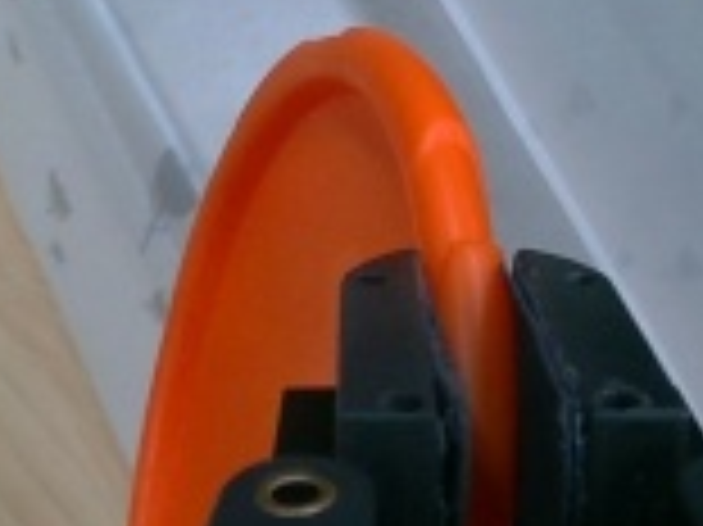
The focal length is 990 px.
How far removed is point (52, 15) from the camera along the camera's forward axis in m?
0.29

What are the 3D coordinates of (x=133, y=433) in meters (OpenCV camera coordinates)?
(-0.085, 0.067, 0.391)

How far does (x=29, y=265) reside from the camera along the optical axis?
1.439 ft

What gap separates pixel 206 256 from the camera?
0.746ft

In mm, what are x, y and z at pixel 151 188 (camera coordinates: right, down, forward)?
(-55, -21, 275)

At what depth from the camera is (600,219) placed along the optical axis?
532 millimetres

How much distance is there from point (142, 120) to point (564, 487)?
21.5 cm

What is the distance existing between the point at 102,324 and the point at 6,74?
0.317ft

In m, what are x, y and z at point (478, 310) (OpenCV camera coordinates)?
(0.013, 0.005, 0.102)

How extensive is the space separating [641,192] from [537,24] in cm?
10.5

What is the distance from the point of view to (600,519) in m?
0.08

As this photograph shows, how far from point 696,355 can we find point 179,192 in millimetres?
336

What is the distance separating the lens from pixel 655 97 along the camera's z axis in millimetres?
473

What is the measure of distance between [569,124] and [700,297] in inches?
4.52

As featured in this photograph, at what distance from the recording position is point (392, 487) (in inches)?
3.07

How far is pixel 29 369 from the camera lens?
1.384 feet

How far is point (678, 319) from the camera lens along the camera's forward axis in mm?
511
